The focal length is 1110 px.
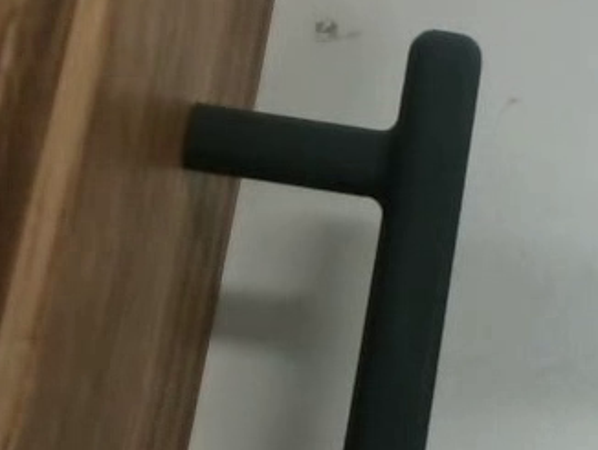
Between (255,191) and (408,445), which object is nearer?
(408,445)

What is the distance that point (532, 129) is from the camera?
0.298 m

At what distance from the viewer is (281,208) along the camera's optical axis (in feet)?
0.979

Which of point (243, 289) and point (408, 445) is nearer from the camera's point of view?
point (408, 445)

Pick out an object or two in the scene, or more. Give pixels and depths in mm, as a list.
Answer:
- black drawer handle [404,329]: 211 mm

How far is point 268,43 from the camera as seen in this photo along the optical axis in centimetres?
31.4

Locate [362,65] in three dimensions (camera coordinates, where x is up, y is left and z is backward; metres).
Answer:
(0.044, -0.018, -0.309)

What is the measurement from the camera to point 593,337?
0.911 feet

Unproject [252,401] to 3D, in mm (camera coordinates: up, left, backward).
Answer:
(-45, 12, -282)

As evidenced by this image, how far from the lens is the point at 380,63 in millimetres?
309

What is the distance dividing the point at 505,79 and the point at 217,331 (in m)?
0.104

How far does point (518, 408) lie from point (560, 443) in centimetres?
1.3

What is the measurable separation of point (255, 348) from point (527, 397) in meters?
0.071

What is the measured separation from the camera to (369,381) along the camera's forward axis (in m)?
0.210

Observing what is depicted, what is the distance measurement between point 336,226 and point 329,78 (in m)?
0.043

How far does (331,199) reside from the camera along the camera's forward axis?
0.978 ft

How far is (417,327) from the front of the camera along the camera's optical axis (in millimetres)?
211
